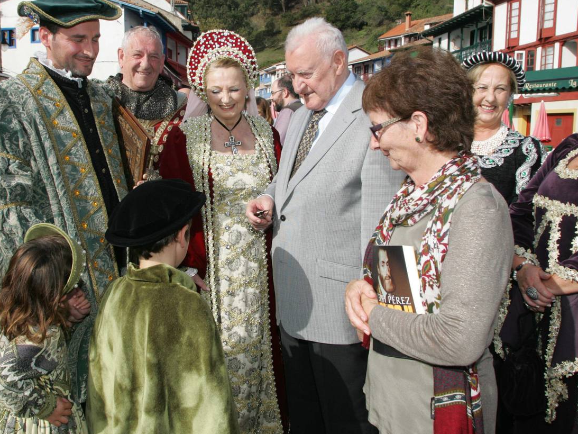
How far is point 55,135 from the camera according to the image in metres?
2.55

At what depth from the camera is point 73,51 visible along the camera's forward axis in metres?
2.63

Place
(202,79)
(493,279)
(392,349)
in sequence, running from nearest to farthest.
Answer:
(493,279), (392,349), (202,79)

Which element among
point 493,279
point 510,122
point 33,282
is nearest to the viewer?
point 493,279

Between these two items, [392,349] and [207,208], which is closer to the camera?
[392,349]

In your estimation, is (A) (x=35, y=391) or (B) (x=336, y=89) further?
(B) (x=336, y=89)

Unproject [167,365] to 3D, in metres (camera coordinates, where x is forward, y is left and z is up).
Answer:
(1.77, 0.42, -0.51)

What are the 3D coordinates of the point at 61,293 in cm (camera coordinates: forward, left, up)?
(215, 95, -32)

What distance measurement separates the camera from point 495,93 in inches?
122

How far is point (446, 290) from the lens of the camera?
5.03ft

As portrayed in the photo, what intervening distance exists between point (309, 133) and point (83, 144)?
116cm

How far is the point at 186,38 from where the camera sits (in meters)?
37.8

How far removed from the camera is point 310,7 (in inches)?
3143

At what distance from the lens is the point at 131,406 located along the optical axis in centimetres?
181

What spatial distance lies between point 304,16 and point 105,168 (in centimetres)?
7913

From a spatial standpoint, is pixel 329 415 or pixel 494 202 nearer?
pixel 494 202

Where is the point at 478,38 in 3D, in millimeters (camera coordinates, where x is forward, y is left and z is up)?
(33932, -12477, 11762)

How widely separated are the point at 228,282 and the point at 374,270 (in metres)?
1.25

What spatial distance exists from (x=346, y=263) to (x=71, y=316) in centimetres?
128

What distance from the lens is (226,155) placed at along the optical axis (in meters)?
3.02

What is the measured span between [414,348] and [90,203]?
5.85ft

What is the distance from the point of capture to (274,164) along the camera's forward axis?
308cm

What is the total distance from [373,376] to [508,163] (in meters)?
1.70
